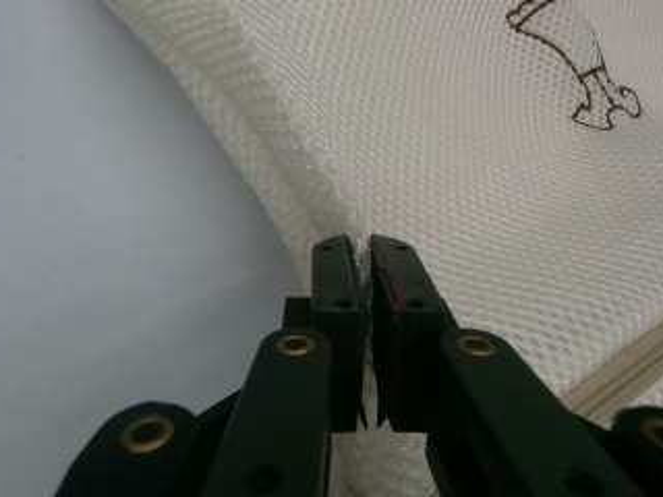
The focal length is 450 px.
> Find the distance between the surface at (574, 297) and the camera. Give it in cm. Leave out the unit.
17
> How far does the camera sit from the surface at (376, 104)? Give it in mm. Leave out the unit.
183
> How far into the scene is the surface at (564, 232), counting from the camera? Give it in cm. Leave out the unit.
19
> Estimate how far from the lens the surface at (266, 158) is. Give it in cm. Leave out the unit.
14
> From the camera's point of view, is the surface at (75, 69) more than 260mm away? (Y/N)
N
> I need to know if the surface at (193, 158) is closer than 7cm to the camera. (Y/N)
N
